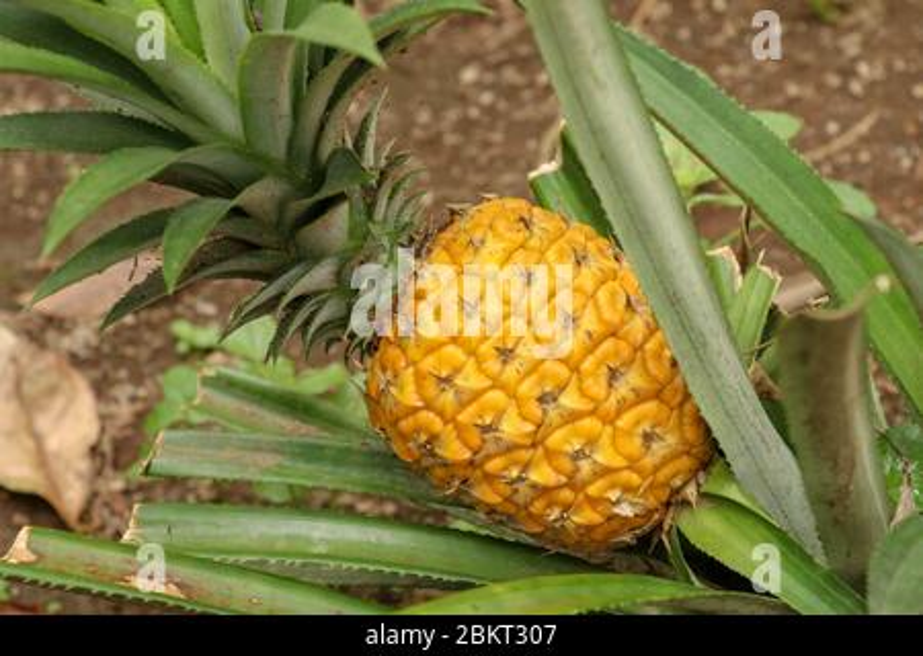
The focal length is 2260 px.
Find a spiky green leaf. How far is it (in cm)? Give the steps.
Location: (103, 187)
Endpoints: (44, 244), (167, 148)
Size in pixels = sqrt((167 - 44)^2 + (244 - 148)^2) = 156 px
True size: about 5.7 cm
Distance = focal length * true size / size in pixels = 2260 * 5.7 / 156 = 82.6 cm
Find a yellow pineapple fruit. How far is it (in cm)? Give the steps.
Location: (544, 408)
Endpoints: (429, 244), (651, 527)
Size in pixels = sqrt((651 - 429)^2 + (527 - 244)^2) = 360 px
True size: about 14.4 cm
Distance = focal length * true size / size in pixels = 2260 * 14.4 / 360 = 90.4 cm
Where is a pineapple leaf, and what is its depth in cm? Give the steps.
Location: (339, 542)
Endpoints: (130, 525), (589, 566)
Size in pixels = sqrt((589 - 130)^2 + (566 - 525)^2) = 461 px
True size: about 19.6 cm
Distance = focal length * true size / size in pixels = 2260 * 19.6 / 461 = 96.1 cm
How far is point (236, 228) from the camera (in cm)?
91.7
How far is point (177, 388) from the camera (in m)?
1.28
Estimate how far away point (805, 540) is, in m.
0.90
